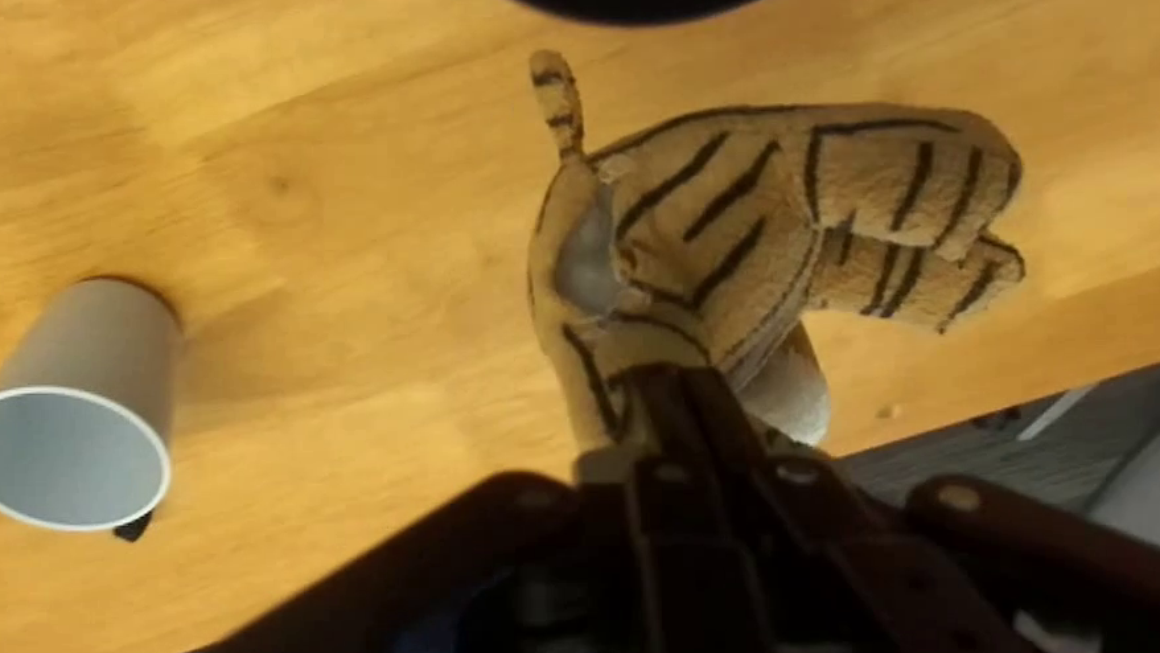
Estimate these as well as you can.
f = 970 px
Input: where is the white cup at column 61, row 438 relative to the tiger plush toy at column 765, row 213 in camera left/right, up/down, forward/back terms?
(A) 0.233 metres to the left, 0.068 metres down, 0.219 metres forward
(B) 0.233 metres to the left, 0.068 metres up, 0.219 metres forward
(C) 0.233 metres to the right, 0.068 metres down, 0.219 metres forward
(D) 0.233 metres to the right, 0.068 metres up, 0.219 metres forward
Output: (A) 0.233 metres to the left, 0.068 metres down, 0.219 metres forward
Input: Does the white cup at column 61, row 438 come in narrower than 0.13 metres?
(A) No
(B) Yes
Output: (B) Yes
